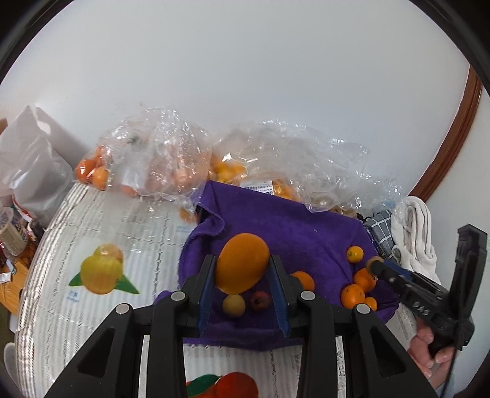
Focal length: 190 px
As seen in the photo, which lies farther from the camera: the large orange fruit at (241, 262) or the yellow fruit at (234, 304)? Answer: the yellow fruit
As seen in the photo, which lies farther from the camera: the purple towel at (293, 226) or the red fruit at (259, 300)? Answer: the purple towel
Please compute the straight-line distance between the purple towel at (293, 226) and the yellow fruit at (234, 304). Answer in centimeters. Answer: approx. 18.5 cm
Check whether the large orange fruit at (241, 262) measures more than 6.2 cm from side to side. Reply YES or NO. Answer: NO
